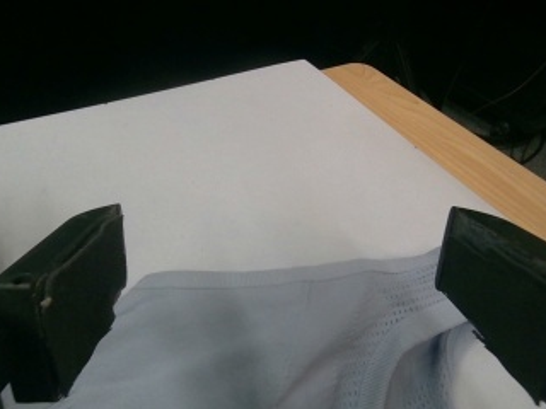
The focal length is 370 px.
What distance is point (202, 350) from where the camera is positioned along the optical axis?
20.8 cm

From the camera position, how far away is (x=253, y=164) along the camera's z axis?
0.331m

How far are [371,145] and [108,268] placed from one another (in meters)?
0.316

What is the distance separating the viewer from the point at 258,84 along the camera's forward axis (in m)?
0.429

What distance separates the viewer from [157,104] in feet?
1.271

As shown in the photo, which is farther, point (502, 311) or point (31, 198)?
point (31, 198)

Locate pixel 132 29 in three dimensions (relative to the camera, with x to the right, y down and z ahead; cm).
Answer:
(-23.2, -28.8, 59.0)

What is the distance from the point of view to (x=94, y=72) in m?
0.590

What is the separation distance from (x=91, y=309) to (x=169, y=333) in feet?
0.494

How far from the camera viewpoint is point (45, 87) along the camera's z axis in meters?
0.554

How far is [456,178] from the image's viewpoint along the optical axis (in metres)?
0.363

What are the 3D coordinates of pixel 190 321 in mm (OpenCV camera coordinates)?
(-49, 69, 216)

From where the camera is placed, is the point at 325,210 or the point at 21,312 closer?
the point at 21,312

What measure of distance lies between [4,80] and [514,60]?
1411 millimetres

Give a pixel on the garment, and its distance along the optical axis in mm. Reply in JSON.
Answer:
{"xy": [267, 341], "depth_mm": 213}

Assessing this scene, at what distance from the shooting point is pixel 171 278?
9.32 inches

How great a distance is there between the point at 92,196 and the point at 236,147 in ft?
0.438

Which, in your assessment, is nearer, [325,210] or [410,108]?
[325,210]
